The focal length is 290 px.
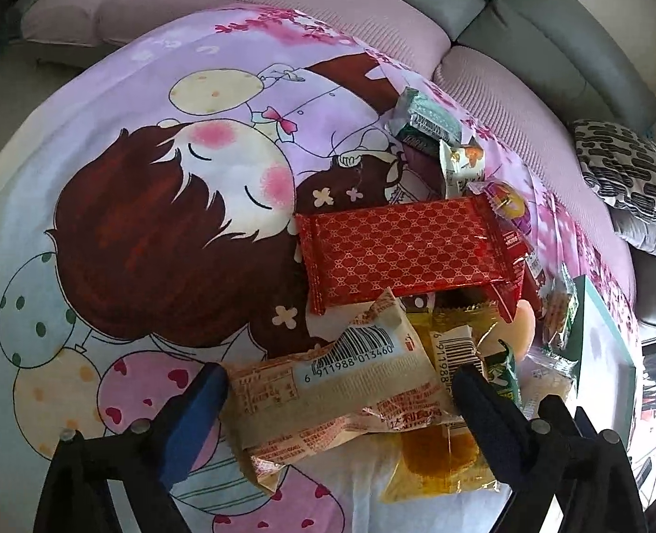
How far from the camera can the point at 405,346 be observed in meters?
0.100

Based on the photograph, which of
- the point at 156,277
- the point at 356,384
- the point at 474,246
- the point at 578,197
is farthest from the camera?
the point at 578,197

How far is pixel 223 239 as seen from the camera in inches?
5.64

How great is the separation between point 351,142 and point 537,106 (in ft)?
2.205

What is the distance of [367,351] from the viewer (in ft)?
0.321

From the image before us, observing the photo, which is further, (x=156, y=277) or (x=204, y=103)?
(x=204, y=103)

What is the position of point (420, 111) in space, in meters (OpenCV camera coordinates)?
(0.074, -0.128, 0.203)

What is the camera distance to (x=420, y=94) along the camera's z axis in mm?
210

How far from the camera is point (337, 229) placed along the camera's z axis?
160 millimetres

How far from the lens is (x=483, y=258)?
147mm

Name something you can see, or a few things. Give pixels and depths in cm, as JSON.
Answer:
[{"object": "beige barcode pack", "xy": [339, 382], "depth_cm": 9.2}, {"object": "red patterned pack", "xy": [405, 250], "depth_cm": 15.1}, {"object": "yellow pack", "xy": [438, 452], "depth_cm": 10.2}, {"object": "green pack", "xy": [508, 377], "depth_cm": 13.2}]

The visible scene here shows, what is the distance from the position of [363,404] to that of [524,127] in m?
0.534

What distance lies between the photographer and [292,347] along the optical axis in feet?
0.458

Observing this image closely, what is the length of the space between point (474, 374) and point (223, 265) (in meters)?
0.123

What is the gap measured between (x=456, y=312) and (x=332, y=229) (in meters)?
0.081

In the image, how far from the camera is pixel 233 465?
0.106 metres

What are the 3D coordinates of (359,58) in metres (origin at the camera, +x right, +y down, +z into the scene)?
(0.032, -0.227, 0.253)

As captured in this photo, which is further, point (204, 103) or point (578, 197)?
point (578, 197)
